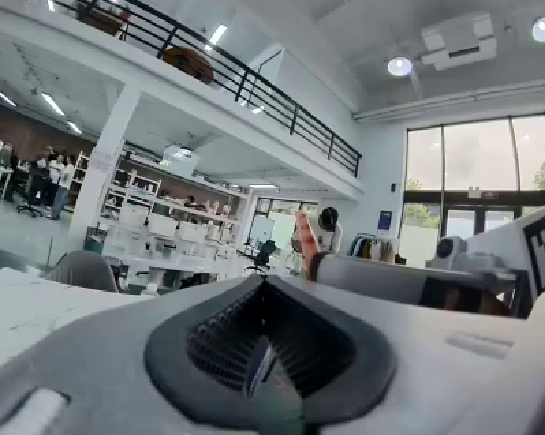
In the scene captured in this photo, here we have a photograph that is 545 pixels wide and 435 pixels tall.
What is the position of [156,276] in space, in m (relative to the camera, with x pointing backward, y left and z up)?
(-2.866, 1.716, -0.933)

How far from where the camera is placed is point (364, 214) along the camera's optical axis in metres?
5.180

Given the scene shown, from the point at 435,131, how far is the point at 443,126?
0.269 metres

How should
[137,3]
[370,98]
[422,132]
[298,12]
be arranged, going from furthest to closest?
[370,98]
[422,132]
[298,12]
[137,3]

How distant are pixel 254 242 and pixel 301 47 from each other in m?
6.388

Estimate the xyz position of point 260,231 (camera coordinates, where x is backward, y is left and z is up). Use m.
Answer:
(-7.630, 0.450, -0.510)

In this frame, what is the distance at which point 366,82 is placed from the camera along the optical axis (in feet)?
16.243

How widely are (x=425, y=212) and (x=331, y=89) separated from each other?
3.917 meters

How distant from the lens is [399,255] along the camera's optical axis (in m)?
4.239

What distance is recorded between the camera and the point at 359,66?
442.7 cm

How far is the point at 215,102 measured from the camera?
2492 mm

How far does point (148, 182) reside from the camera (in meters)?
6.779

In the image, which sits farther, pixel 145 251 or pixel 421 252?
pixel 421 252

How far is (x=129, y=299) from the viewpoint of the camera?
834mm

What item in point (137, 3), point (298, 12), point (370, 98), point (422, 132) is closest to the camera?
point (137, 3)

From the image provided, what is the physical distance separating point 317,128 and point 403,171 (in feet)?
8.374

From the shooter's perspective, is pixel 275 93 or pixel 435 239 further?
pixel 435 239

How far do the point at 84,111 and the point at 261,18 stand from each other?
4.755 metres

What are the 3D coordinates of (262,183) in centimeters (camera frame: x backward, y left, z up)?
(-616.2, 29.0, 102.9)

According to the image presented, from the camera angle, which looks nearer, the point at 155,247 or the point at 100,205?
the point at 100,205

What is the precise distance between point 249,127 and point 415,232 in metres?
4.537

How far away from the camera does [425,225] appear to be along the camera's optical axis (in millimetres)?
4398

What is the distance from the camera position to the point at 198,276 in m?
3.400
